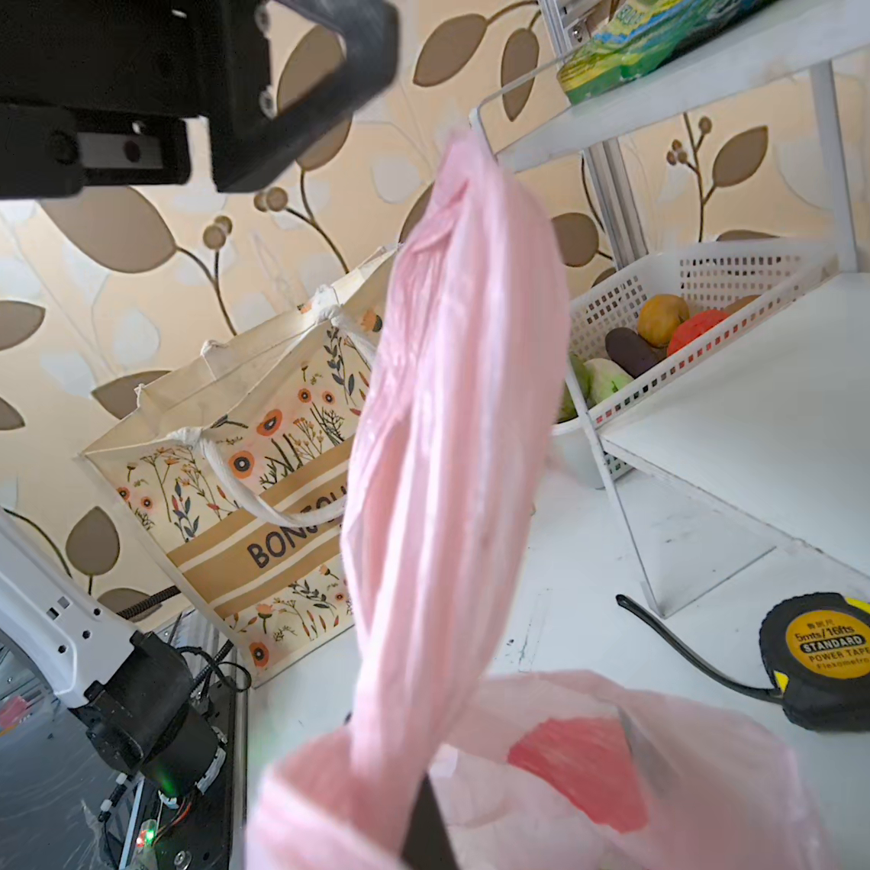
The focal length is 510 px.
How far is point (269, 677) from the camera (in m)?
0.57
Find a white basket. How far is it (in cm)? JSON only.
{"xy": [665, 272], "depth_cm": 71.5}
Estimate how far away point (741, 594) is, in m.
0.38
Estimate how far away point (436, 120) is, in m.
0.67
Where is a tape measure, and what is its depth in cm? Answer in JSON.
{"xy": [849, 669], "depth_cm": 28.0}
